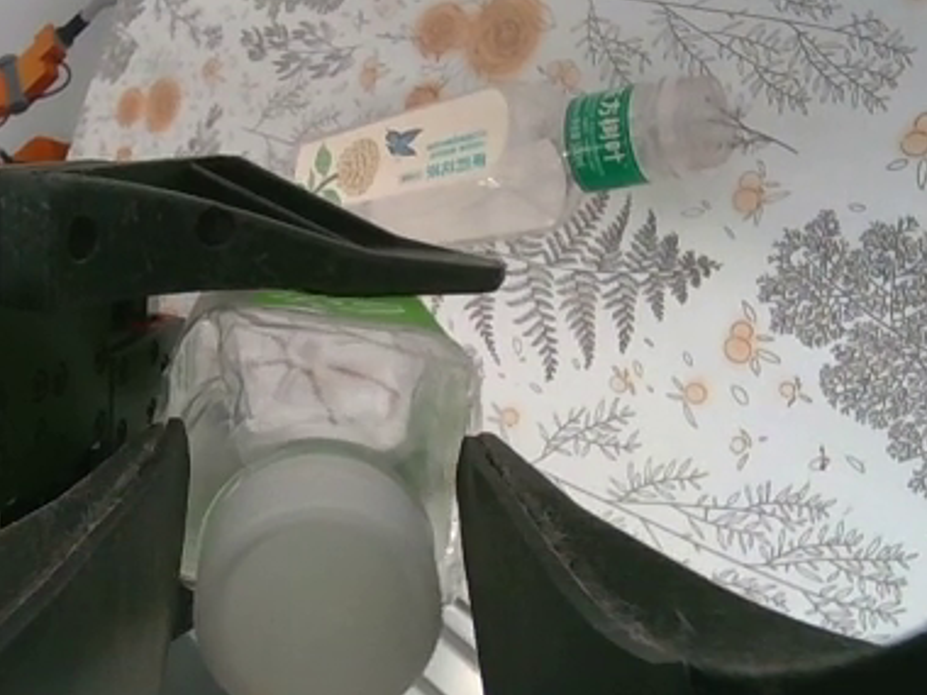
lateral offset of the bottle at (486, 167) from the gripper fingers?
A: right 6.5 centimeters
B: left 6.5 centimeters
A: right 6.5 centimeters
Is the white cap less than 1.8 centimeters from the gripper's fingertips?
A: Yes
B: No
B: No
From the camera, how far is the bottle at (486, 167)?
A: 39.8 centimeters
B: 81.3 centimeters
C: 56.9 centimeters
D: 116.3 centimeters
A: 39.8 centimeters
